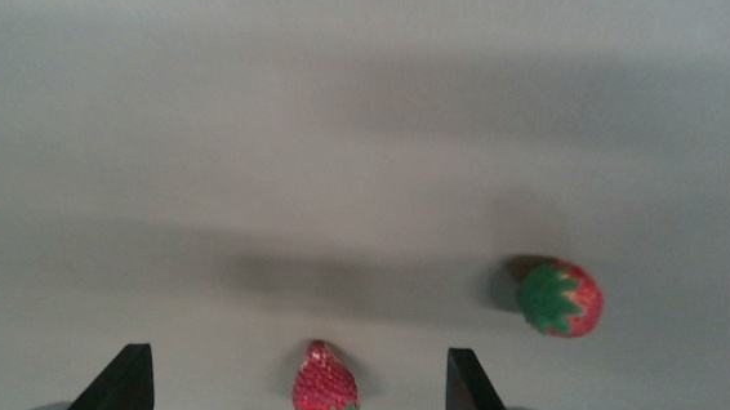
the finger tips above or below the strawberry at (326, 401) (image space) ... above
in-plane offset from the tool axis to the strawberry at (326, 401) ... 7 millimeters right, 46 millimeters down
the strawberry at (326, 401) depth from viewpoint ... 219 millimeters
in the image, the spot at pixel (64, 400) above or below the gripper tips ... below
